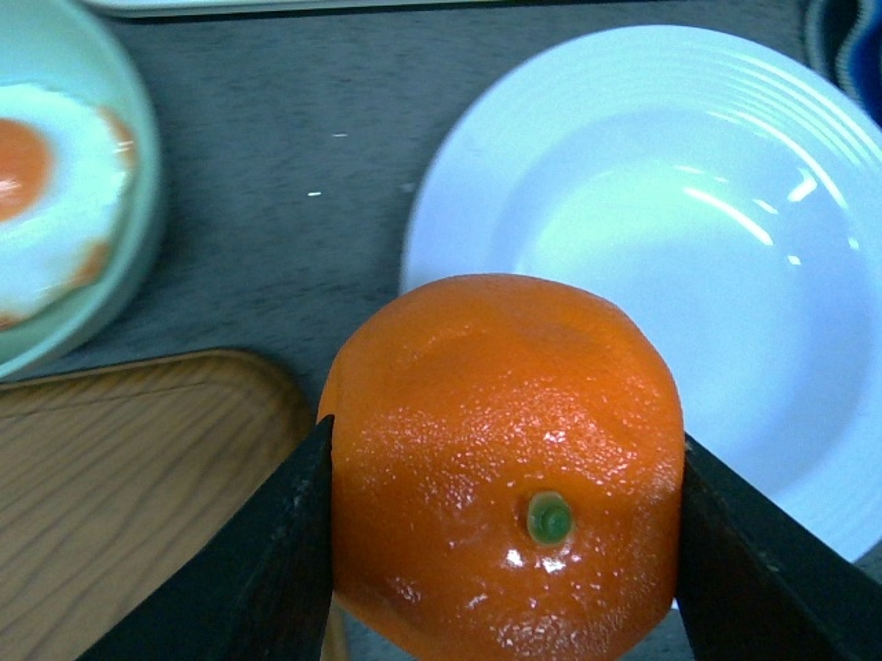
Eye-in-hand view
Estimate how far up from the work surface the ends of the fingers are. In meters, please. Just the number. 0.119
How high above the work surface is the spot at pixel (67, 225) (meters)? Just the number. 0.025
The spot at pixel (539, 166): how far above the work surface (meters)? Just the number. 0.028
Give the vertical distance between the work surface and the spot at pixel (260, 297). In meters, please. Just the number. 0.000
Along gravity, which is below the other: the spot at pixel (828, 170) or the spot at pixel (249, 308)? spot at pixel (249, 308)
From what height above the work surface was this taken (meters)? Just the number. 0.220
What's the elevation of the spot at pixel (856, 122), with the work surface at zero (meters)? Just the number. 0.039
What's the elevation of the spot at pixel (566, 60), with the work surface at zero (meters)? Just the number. 0.035
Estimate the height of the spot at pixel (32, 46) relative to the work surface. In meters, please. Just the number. 0.037
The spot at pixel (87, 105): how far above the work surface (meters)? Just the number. 0.026
